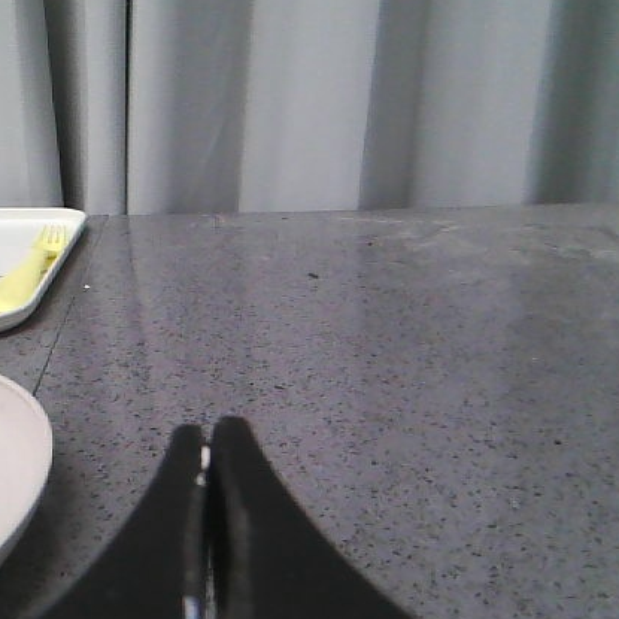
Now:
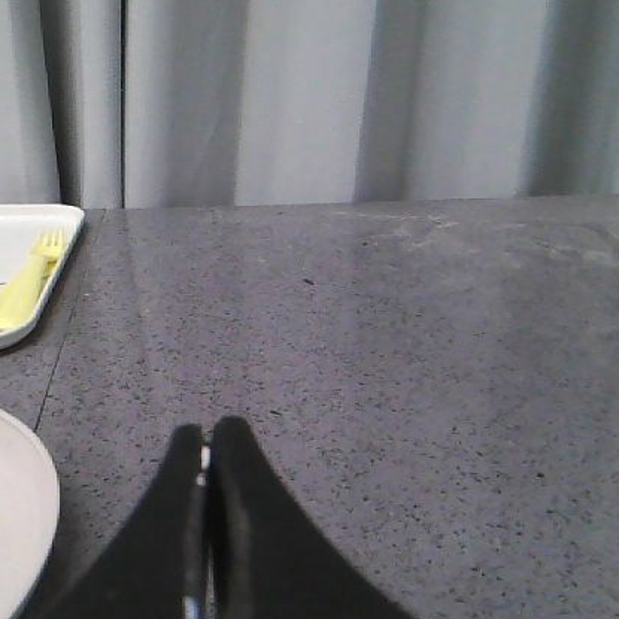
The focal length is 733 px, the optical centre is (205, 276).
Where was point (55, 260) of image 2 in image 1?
[55, 255]
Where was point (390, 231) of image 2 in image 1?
[395, 234]
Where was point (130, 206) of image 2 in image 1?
[133, 212]
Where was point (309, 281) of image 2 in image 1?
[314, 275]
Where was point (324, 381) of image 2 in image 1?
[330, 360]
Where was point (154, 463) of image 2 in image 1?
[153, 434]
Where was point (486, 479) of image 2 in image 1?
[501, 446]
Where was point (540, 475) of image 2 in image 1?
[557, 442]
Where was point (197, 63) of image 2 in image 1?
[201, 69]
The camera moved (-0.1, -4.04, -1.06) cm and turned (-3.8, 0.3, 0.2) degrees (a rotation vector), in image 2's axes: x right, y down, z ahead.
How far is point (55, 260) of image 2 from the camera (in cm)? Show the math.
In image 1: (55, 255)
Lens distortion: small
Without the rotation = (55, 255) rotated by (3.8, -0.3, -0.2) degrees = (50, 207)
Parallax in y = 207 - 260 = -53 px
Pixels from centre = 207 - 276 = -69 px
Depth = (focal length * move down - pixels from centre * move ahead) / parallax = (733 * (-4.04) - (-69) * (-1.06)) / (-53) = (-2961.32 - 73.14) / (-53) = -3034.46 / (-53) = 57.3 cm
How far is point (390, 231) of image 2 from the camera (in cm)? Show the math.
In image 1: (395, 234)
Lens distortion: small
Without the rotation = (395, 234) rotated by (3.8, -0.3, -0.2) degrees = (392, 184)
Parallax in y = 184 - 231 = -47 px
Pixels from centre = 184 - 276 = -92 px
Depth = (focal length * move down - pixels from centre * move ahead) / parallax = (733 * (-4.04) - (-92) * (-1.06)) / (-47) = (-2961.32 - 97.52) / (-47) = -3058.84 / (-47) = 65.1 cm
